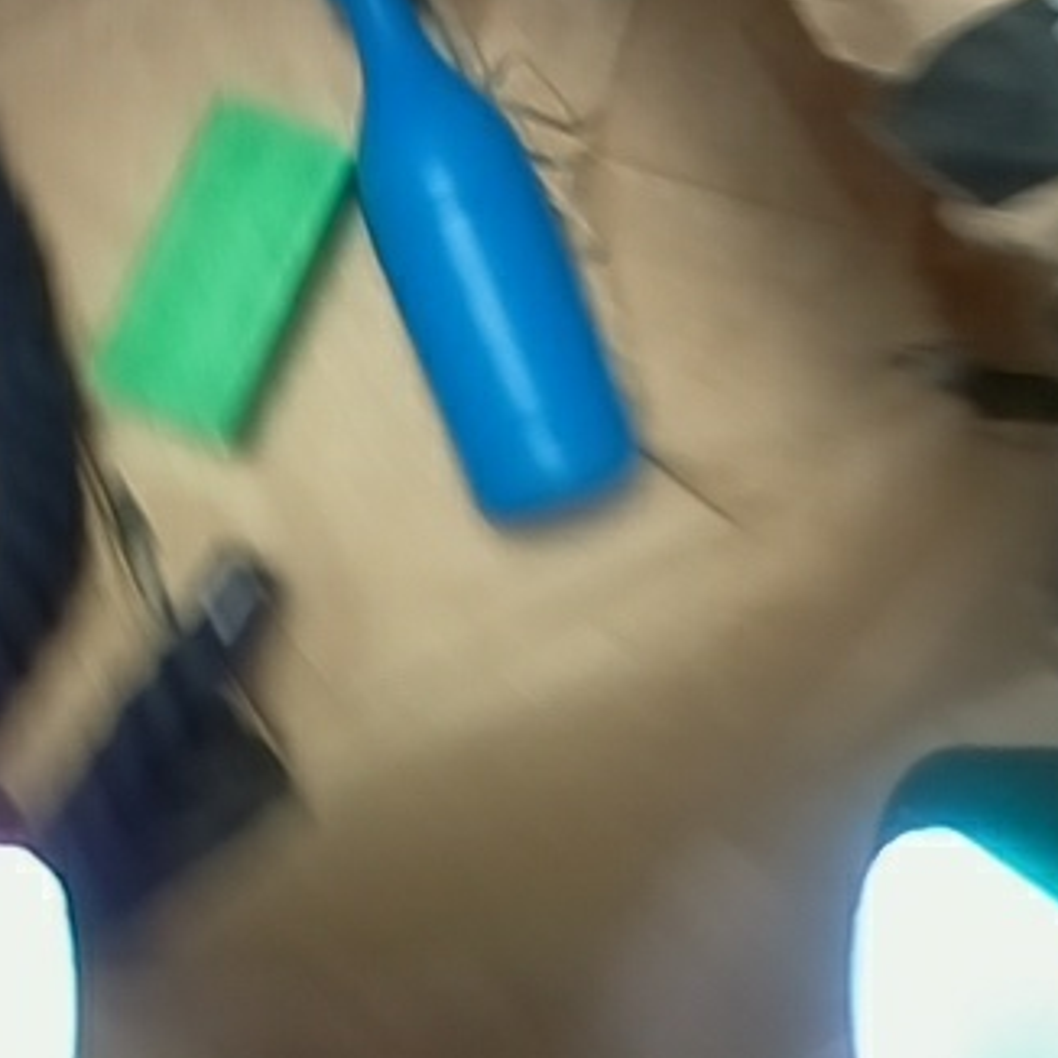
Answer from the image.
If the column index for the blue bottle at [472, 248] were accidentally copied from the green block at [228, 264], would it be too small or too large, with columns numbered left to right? too small
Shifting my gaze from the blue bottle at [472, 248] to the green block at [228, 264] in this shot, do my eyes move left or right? left
